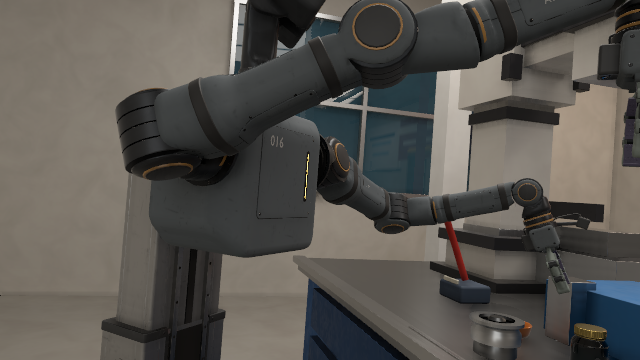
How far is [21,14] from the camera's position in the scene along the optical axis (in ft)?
14.18

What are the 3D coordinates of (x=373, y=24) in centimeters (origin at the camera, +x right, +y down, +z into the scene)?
(6.1, -17.7, 52.2)

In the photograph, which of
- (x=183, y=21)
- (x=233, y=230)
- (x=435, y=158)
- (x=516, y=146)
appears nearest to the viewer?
(x=233, y=230)

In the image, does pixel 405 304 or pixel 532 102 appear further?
pixel 532 102

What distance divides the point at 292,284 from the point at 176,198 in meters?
4.51

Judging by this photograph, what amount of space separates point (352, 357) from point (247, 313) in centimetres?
299.6

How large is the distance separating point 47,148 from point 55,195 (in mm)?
453

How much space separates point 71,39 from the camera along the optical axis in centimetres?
443.9

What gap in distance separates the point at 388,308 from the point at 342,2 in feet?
14.74

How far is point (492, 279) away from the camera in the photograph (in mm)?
1835

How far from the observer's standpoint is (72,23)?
4.44 meters

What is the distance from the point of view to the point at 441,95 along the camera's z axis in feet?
10.31

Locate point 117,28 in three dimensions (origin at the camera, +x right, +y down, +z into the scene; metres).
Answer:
(-2.003, -1.499, 4.552)

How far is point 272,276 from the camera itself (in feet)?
16.35

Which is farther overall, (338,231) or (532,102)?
(338,231)

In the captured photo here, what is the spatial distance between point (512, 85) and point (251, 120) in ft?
5.20

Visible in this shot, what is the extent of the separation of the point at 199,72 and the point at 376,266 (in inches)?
131.98

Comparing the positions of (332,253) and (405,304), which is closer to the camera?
(405,304)

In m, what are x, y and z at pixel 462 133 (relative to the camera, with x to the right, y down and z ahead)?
(0.953, -0.311, 3.077)

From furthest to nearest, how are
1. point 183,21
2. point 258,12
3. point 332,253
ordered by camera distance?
point 332,253, point 183,21, point 258,12

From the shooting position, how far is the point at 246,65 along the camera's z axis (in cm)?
77.0

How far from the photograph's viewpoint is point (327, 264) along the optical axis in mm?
2157

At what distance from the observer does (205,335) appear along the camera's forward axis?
87.2 cm
